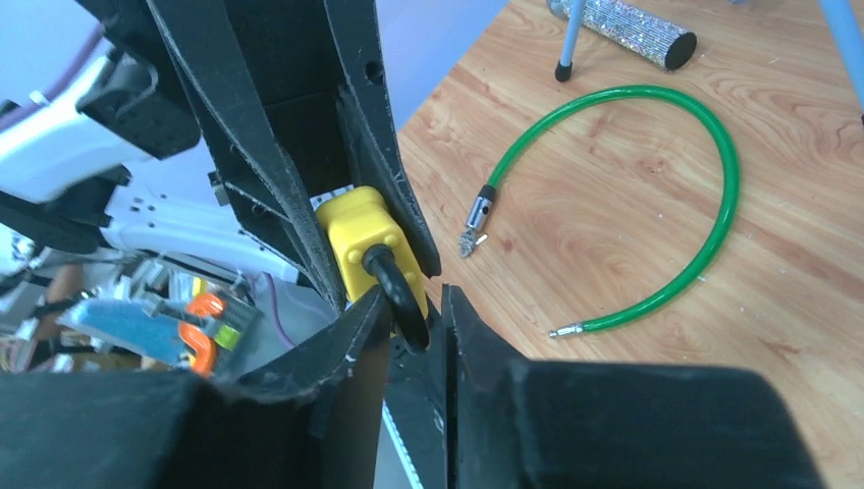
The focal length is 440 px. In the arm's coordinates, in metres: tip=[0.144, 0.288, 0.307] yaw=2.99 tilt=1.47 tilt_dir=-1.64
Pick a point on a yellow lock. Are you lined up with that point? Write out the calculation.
Yellow lock: pixel (355, 219)
Spot straight below the gripper: (410, 294)
Offset right in the image ≈ -0.006 m
Offset up in the image ≈ 0.021 m
Image right, in the arm's axes = (cos(yaw), sin(yaw)) = (cos(2.99), sin(2.99)) = (-0.989, 0.151)
Image up, in the arm's axes = (-sin(yaw), cos(yaw)) = (-0.151, -0.989)
Move = offset right × image right + offset up × image up = -0.006 × (-0.989, 0.151) + 0.021 × (-0.151, -0.989) = (0.003, -0.022) m
Goal = tip + move = (0.144, 0.288) + (0.003, -0.022) = (0.147, 0.266) m
Length of the move = √(0.003² + (-0.022)²) = 0.022 m
Lined up (within 0.02 m)? 0.022 ≥ 0.02, so no
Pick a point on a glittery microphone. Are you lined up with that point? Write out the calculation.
Glittery microphone: pixel (658, 40)
Spot straight below the gripper: (410, 294)
Offset right in the image ≈ 0.109 m
Offset up in the image ≈ 0.351 m
Image right, in the arm's axes = (cos(yaw), sin(yaw)) = (cos(2.99), sin(2.99)) = (-0.989, 0.151)
Image up, in the arm's axes = (-sin(yaw), cos(yaw)) = (-0.151, -0.989)
Move = offset right × image right + offset up × image up = 0.109 × (-0.989, 0.151) + 0.351 × (-0.151, -0.989) = (-0.161, -0.331) m
Goal = tip + move = (0.144, 0.288) + (-0.161, -0.331) = (-0.017, -0.043) m
Length of the move = √((-0.161)² + (-0.331)²) = 0.368 m
Lined up (within 0.02 m)? 0.368 ≥ 0.02, so no
